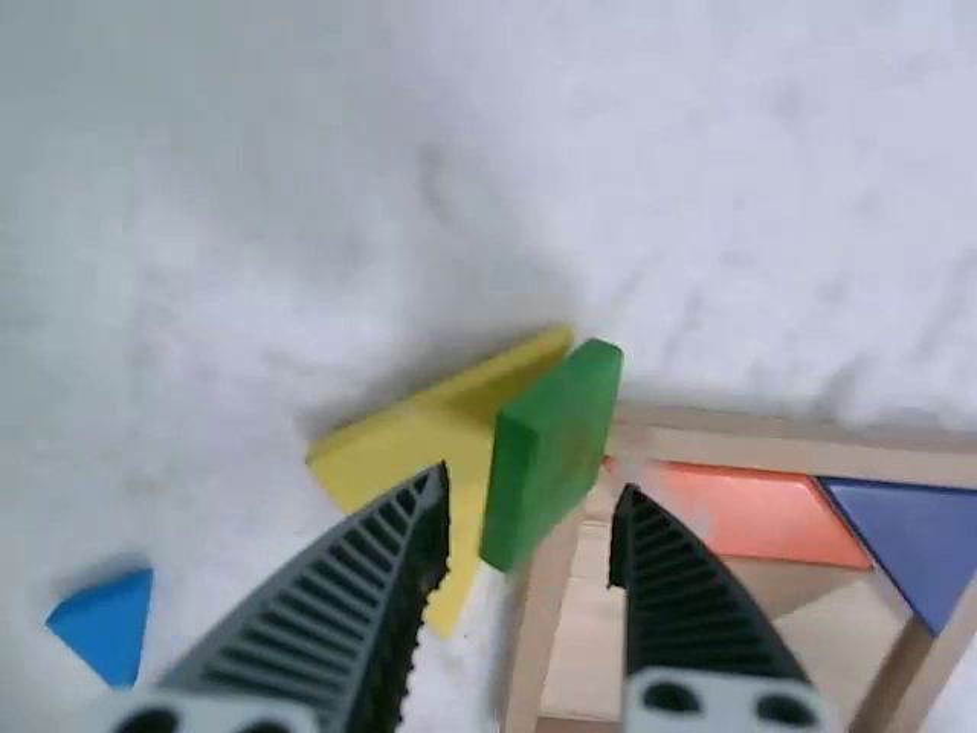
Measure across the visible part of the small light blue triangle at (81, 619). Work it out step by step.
True size ≈ 2.7 cm
Edges: (48, 615), (144, 629)
Size in pixels = sqrt((144 - 48)^2 + (629 - 615)^2) = 97 px
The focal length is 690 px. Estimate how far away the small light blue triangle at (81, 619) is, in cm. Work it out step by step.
Depth = focal length * true size / size in pixels = 690 * 2.7 / 97 = 19.2 cm
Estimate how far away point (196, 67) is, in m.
0.124
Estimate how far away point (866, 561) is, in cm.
16.5
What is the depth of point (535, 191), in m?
0.131
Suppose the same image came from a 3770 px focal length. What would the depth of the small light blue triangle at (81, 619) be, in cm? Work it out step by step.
Depth = focal length * true size / size in pixels = 3770 * 2.7 / 97 = 104.9 cm
